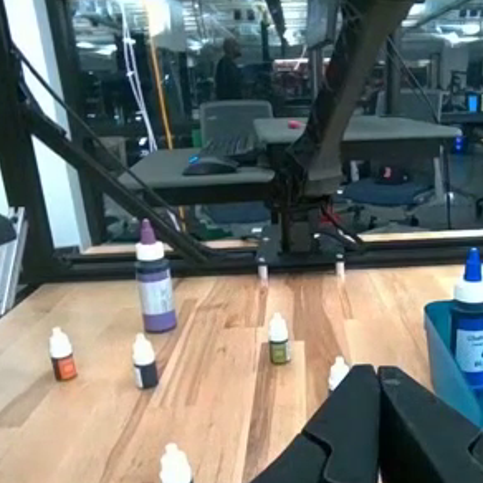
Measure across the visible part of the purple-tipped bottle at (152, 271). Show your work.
Actual span ≈ 12.6 cm
Endpoints: (145, 221), (162, 332)
Span in pixels = √((162 - 145)² + (332 - 221)²) = 112 px
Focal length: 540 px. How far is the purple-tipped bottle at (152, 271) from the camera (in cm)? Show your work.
Distance from the camera = focal length · actual span / span in pixels = 540 · 12.6 / 112 = 60.8 cm
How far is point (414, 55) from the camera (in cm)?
357.7
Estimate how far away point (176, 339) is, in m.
0.572
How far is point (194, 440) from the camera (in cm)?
40.5
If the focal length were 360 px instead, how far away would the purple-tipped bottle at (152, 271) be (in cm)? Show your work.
Distance from the camera = focal length · actual span / span in pixels = 360 · 12.6 / 112 = 40.5 cm
